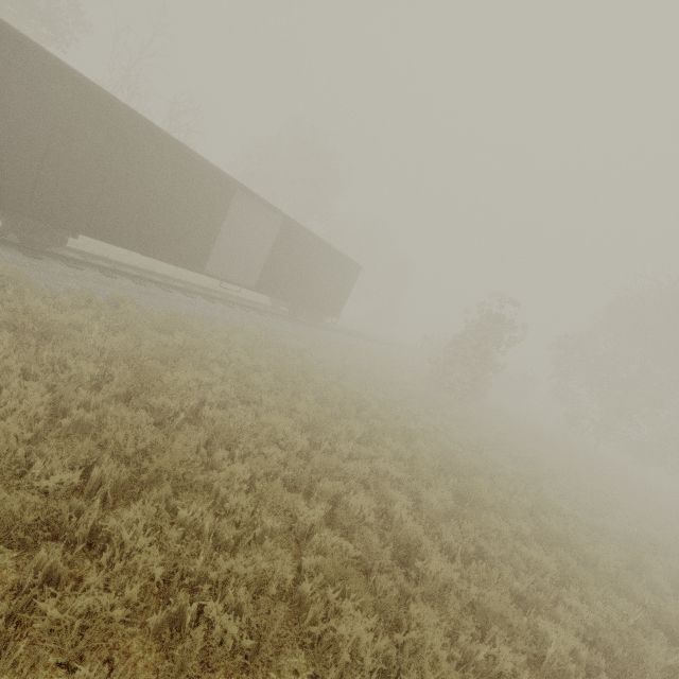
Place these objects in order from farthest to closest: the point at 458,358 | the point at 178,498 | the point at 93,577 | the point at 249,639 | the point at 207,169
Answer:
the point at 458,358
the point at 207,169
the point at 178,498
the point at 249,639
the point at 93,577

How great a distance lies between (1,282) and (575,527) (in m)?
16.0

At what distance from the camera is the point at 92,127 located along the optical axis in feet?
28.6

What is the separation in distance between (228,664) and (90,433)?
3485mm

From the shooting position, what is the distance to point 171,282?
571 inches

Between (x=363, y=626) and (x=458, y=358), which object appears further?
(x=458, y=358)

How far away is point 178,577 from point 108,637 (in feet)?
2.04

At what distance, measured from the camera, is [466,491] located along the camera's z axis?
8133 mm

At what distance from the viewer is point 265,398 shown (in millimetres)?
8445

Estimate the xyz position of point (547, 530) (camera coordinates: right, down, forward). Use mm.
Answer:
(4917, 4517, 8008)

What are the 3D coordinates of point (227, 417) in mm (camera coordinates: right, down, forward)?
(-2162, 1506, 6559)

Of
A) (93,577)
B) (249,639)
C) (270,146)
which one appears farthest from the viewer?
(270,146)

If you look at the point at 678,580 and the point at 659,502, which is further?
the point at 659,502

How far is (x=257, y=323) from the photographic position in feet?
51.8

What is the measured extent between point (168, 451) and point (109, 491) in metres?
0.74

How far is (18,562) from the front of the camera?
3.14 m

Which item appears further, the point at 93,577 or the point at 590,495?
the point at 590,495

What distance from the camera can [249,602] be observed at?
3549 mm

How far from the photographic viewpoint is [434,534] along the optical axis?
6367 mm

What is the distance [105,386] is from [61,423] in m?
1.01

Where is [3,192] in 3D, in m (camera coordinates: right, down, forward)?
(-7.92, -3.47, 8.01)

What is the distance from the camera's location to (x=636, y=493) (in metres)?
18.5

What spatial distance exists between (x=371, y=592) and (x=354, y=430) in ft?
13.3
